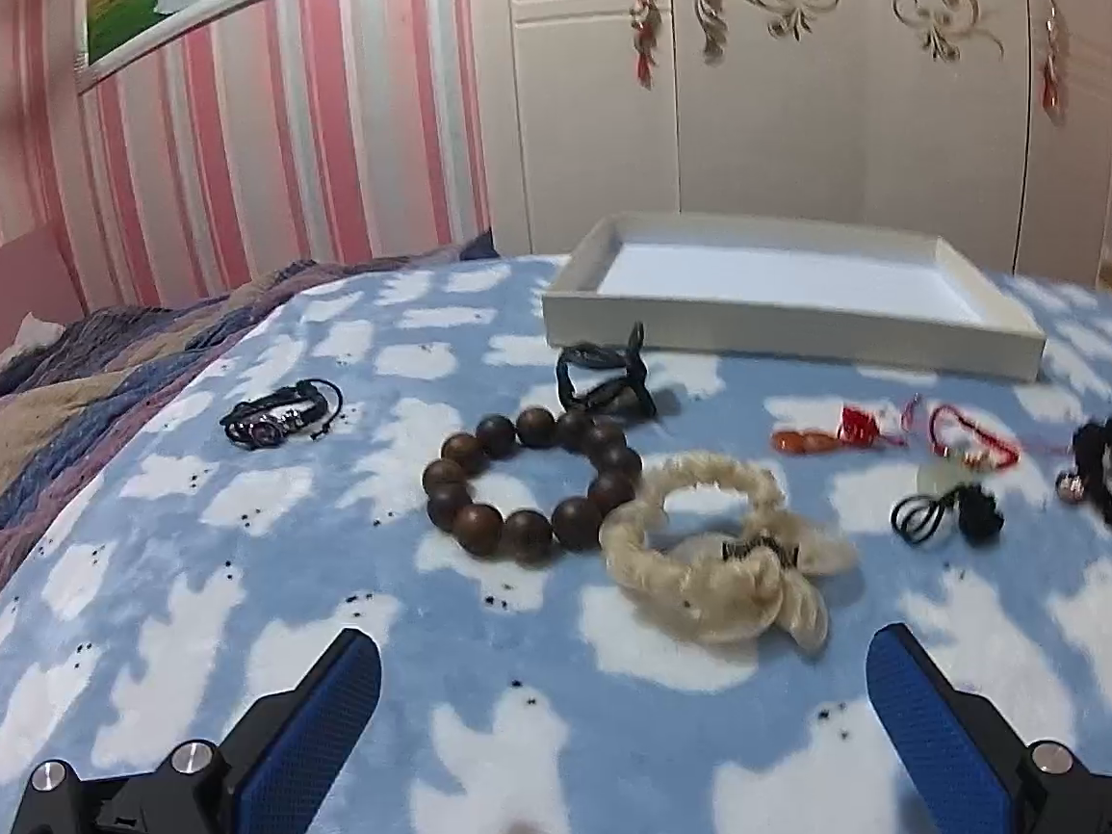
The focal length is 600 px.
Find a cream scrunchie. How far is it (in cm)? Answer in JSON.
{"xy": [697, 594], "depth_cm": 17.9}
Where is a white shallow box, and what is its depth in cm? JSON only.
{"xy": [708, 281], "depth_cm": 47.1}
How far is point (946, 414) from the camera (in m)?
0.301
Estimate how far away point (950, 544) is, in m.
0.218
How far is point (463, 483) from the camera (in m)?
0.255
